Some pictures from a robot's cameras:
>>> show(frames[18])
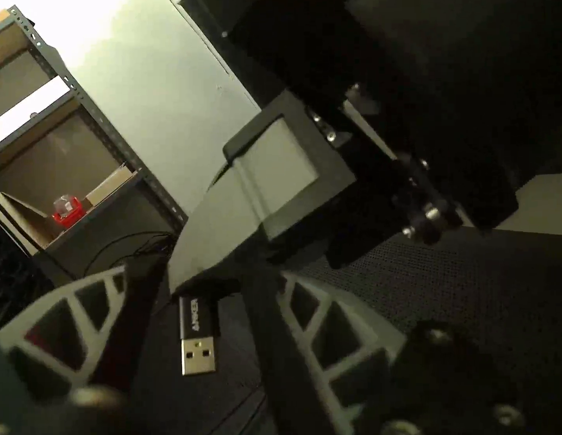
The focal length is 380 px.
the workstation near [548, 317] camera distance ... 19.9 cm
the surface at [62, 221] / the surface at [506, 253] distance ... 131.5 cm
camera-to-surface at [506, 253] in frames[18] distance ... 25.2 cm
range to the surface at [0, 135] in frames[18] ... 110.5 cm
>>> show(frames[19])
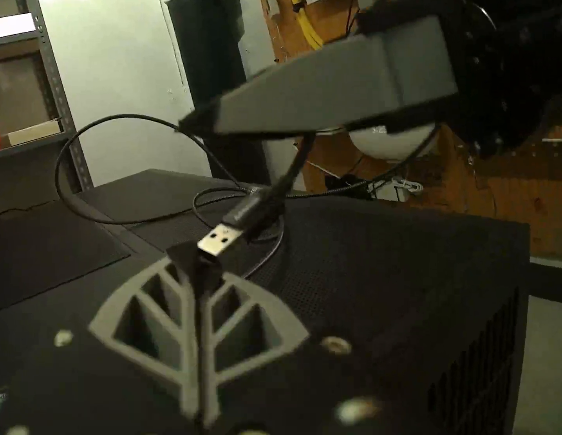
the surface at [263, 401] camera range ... 6.7 cm
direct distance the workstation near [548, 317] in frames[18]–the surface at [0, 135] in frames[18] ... 145.1 cm
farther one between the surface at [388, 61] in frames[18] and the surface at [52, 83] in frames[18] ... The surface at [52, 83] in frames[18]
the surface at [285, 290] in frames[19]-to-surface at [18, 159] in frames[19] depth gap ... 111.9 cm
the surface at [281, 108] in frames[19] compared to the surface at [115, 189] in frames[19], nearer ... The surface at [281, 108] in frames[19]
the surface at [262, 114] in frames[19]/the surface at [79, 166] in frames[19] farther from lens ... The surface at [79, 166] in frames[19]
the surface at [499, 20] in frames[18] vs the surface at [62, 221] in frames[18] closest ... The surface at [499, 20] in frames[18]
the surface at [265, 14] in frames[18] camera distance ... 5.9 cm
